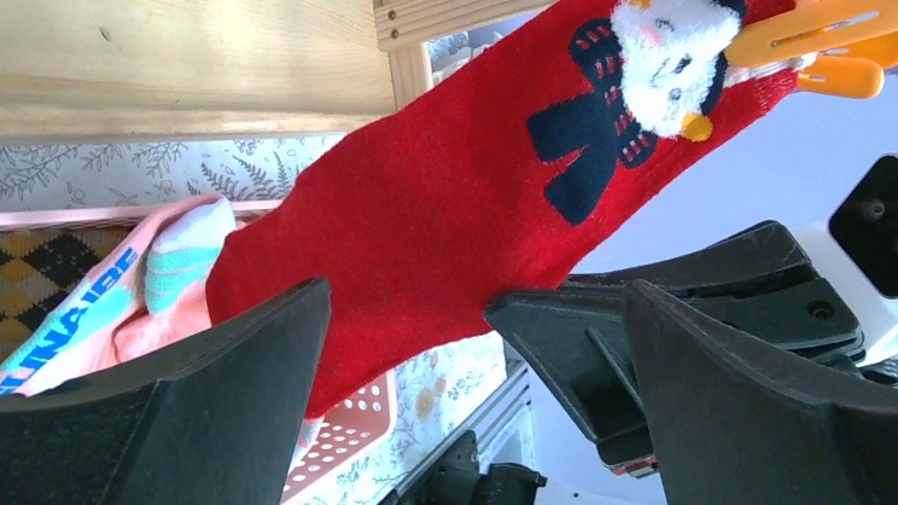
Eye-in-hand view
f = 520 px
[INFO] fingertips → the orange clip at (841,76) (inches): 5.2
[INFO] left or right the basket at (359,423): left
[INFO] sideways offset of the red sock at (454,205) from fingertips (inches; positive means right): -0.3
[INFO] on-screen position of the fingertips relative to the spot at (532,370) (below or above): above
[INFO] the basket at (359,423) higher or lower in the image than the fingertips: lower
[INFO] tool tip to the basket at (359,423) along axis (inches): 3.0
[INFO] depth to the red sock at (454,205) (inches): 6.6
